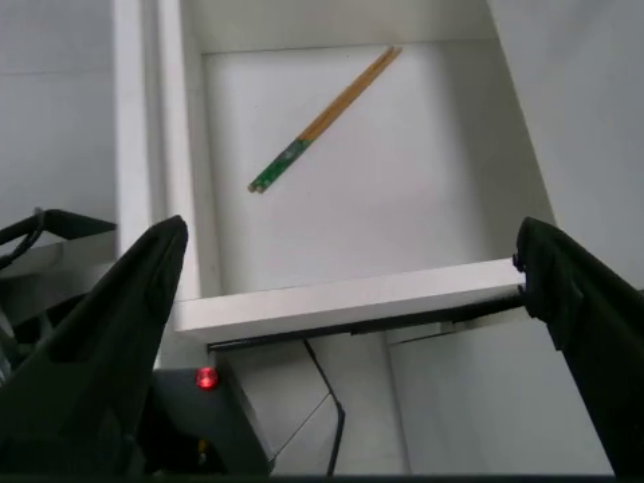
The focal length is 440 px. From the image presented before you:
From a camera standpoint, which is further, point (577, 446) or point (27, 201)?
point (27, 201)

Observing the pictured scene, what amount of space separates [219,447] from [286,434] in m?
0.086

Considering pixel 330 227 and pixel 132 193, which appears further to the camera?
pixel 330 227

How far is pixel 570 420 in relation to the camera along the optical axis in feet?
0.897

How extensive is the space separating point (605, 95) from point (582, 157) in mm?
34

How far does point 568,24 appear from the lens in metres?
0.236

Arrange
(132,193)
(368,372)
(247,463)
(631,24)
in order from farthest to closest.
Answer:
(368,372)
(247,463)
(132,193)
(631,24)

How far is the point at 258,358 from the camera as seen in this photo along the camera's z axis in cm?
53.9

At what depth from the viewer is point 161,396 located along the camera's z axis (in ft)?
1.797

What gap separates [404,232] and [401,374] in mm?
295

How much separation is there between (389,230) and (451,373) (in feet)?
0.547

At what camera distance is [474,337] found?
0.396 metres

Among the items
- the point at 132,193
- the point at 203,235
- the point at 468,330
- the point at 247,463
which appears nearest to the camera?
the point at 132,193

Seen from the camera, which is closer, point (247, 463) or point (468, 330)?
point (468, 330)

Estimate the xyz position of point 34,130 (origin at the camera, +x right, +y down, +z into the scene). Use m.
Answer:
(-0.575, -0.221, 0.866)

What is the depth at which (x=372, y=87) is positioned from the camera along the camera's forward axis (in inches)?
18.52

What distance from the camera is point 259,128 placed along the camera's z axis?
45.2cm

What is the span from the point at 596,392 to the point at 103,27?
3.582 feet

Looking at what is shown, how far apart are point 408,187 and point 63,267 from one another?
448 millimetres

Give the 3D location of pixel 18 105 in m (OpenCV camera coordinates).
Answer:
(-0.617, -0.277, 0.879)

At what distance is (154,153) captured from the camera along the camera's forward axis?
274mm

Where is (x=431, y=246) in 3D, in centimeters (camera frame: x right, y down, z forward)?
(10.8, 0.5, 43.5)

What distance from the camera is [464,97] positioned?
0.473m
